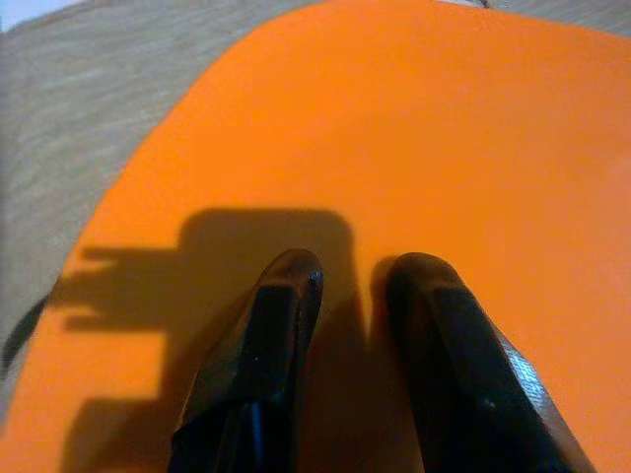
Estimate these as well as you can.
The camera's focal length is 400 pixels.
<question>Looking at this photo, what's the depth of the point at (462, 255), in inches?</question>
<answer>4.3 inches.</answer>
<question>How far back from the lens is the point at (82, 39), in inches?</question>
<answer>7.3 inches.</answer>
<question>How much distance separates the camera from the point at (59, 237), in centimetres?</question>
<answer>11.6 centimetres.</answer>
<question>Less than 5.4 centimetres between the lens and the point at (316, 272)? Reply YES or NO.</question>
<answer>NO.</answer>
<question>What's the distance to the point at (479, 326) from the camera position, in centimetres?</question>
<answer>6.7 centimetres.</answer>
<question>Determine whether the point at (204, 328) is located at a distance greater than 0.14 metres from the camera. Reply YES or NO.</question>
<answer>NO.</answer>
